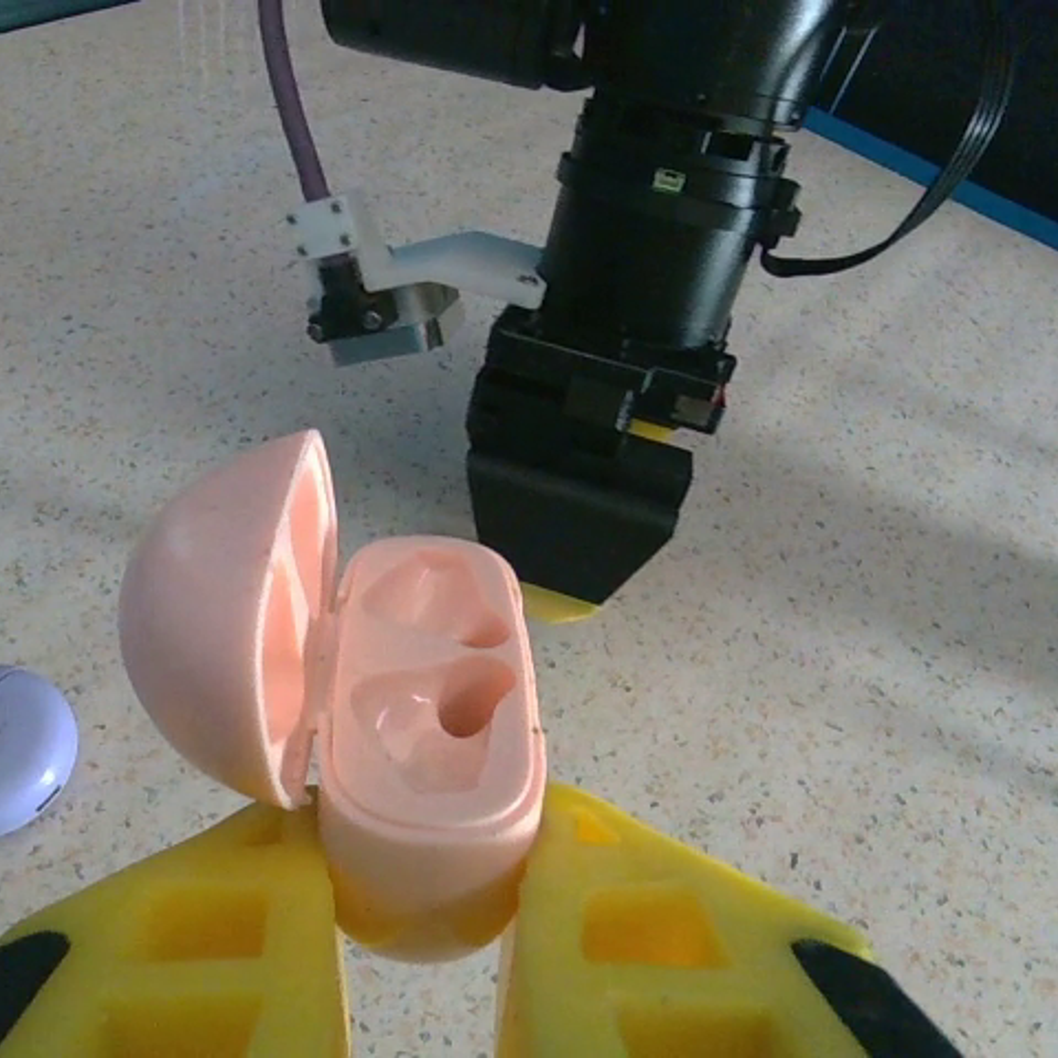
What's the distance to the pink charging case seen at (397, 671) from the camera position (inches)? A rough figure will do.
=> ~3 inches
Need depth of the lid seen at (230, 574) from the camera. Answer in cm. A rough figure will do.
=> ~7 centimetres
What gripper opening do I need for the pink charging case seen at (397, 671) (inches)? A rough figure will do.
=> ~2 inches
